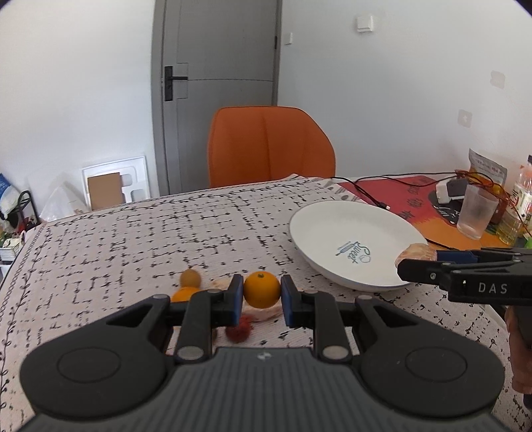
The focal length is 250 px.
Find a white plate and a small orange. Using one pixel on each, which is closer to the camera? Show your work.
White plate: pixel (351, 242), depth: about 36.2 cm
Small orange: pixel (261, 285), depth: about 13.3 cm
Comparison: 13.3 < 36.2
Closer to the camera: small orange
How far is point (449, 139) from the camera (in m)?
0.66
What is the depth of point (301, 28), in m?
1.21
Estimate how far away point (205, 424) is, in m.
0.04
